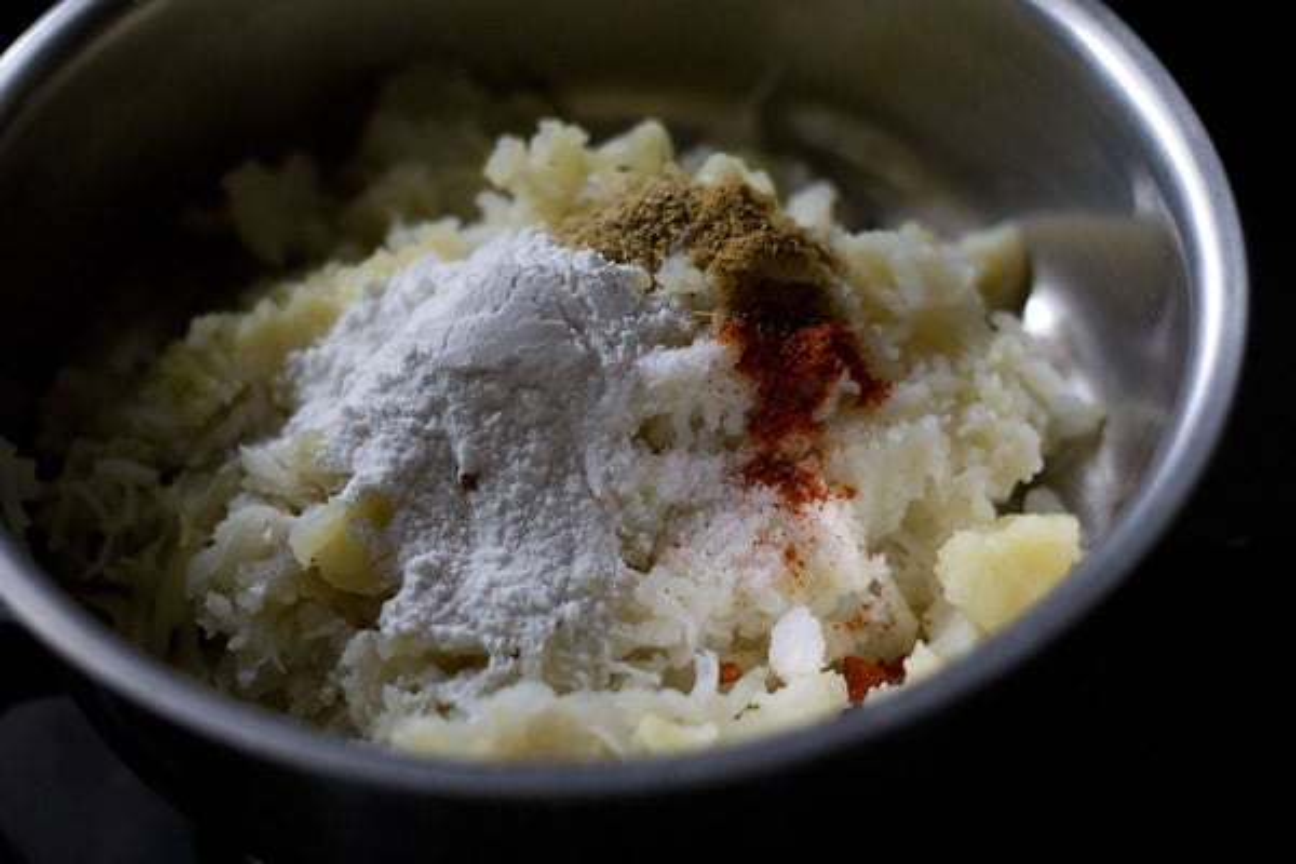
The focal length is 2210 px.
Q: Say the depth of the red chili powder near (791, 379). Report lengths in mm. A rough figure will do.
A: 309 mm.
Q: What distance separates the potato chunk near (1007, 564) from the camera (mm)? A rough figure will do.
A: 287 mm.
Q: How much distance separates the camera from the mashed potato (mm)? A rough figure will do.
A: 305 mm.
